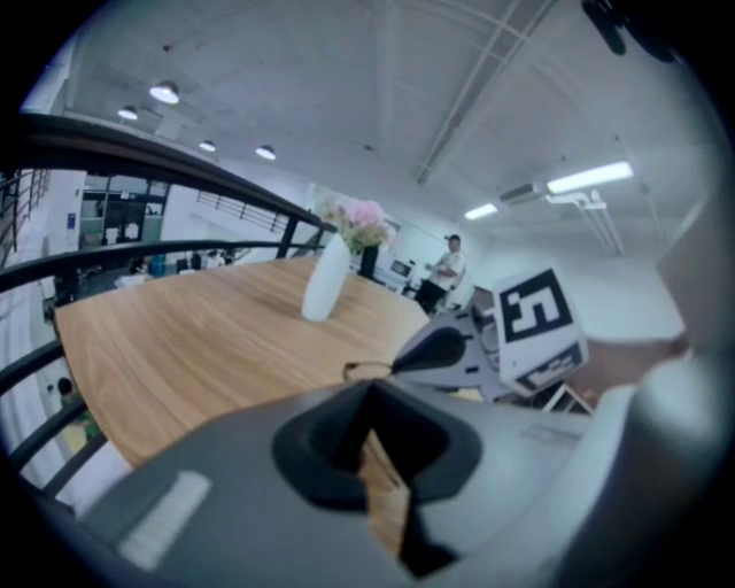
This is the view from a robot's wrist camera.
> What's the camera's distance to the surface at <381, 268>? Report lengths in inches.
about 87.9 inches
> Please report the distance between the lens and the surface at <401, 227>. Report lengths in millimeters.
about 4883 millimeters
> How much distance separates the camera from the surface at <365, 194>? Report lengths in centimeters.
about 456.5 centimeters
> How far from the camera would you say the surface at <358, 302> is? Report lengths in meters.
about 0.647 meters
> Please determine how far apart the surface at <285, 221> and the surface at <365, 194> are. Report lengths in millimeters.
about 2448 millimeters
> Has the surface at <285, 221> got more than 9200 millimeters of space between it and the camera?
no
